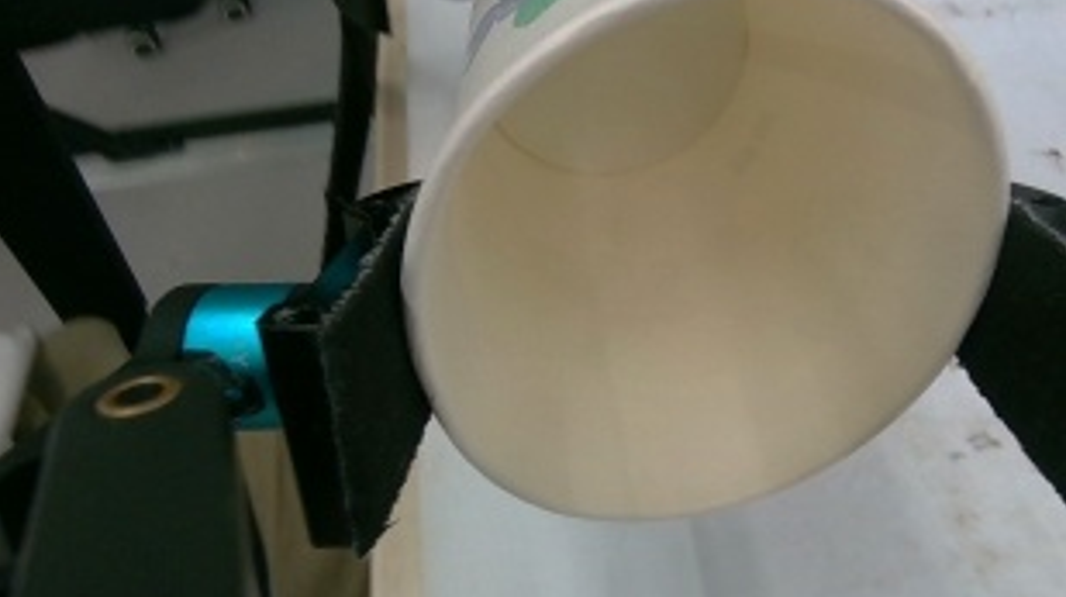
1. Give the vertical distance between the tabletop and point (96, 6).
~0.042 m
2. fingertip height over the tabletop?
~0.112 m
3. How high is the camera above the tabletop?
~0.198 m
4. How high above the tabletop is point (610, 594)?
~0.000 m
